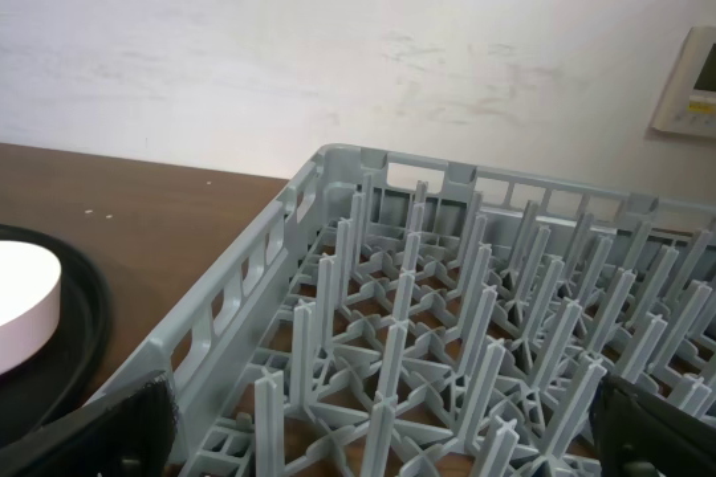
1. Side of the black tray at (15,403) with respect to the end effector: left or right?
left
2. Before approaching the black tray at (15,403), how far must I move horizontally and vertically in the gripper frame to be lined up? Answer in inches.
9.0 in to the left and 5.3 in down
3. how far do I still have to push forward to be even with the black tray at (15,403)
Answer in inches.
5.0 in
